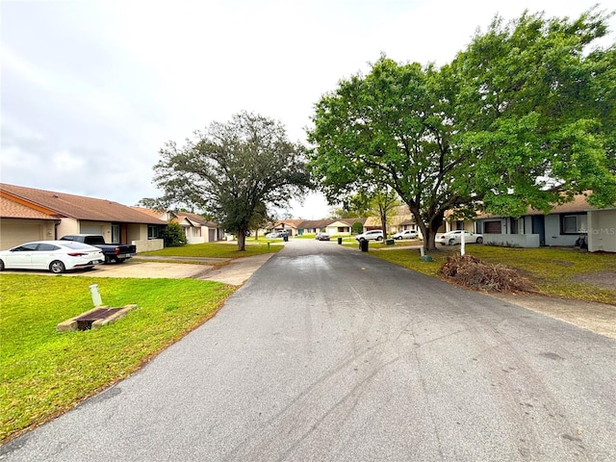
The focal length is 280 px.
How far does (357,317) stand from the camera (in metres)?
5.50

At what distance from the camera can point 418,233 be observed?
128 ft

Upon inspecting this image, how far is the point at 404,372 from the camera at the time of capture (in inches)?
131

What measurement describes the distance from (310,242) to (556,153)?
33292 millimetres

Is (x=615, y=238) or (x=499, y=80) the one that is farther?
(x=615, y=238)

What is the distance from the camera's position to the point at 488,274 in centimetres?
824

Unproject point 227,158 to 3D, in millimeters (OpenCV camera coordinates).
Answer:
(-6241, -5643, 21641)

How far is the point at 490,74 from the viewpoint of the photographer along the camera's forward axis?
986 cm

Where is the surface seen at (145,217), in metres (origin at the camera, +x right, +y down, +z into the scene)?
(-16.24, -1.40, 27.91)

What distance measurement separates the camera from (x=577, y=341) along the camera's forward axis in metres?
4.29

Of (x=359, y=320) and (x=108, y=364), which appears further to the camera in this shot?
(x=359, y=320)

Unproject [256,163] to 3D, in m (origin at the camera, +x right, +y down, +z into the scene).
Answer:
(-3.63, -4.79, 19.66)

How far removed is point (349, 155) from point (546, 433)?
13.1 meters

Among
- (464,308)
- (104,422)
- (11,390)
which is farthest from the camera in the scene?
(464,308)

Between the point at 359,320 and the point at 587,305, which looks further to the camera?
the point at 587,305

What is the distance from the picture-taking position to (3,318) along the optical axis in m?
6.28

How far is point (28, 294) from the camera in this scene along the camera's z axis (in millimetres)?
8570

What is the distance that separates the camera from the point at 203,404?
2.78m

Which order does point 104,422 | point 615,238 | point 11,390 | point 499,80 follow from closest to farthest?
1. point 104,422
2. point 11,390
3. point 499,80
4. point 615,238

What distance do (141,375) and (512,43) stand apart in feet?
52.0

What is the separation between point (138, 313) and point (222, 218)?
16557 mm

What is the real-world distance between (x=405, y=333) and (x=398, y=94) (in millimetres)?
10954

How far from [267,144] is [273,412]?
21.3 m
